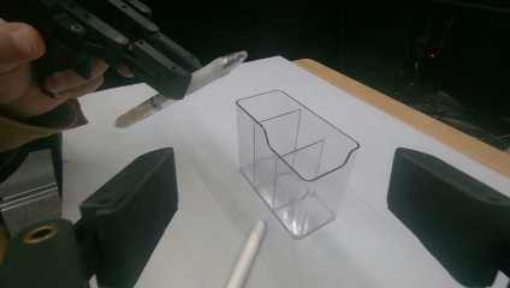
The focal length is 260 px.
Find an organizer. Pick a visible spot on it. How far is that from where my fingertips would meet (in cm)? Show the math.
Where the fingertips would meet: at (275, 159), depth ≈ 11.2 cm
Organizer: at (298, 153), depth ≈ 25.9 cm
Ahead = object depth − fingertip depth = 25.9 − 11.2 = 14.7 cm
Right of the fingertips ≈ 3.4 cm
Down from the fingertips ≈ 0.3 cm
Distance = √(ahead² + right² + down²) = √(14.7² + 3.4² + 0.3²) = 15.1 cm
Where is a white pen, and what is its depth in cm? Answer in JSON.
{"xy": [218, 69], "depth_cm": 16.3}
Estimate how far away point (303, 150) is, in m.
0.260
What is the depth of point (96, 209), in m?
0.060
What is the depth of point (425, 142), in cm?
40.5
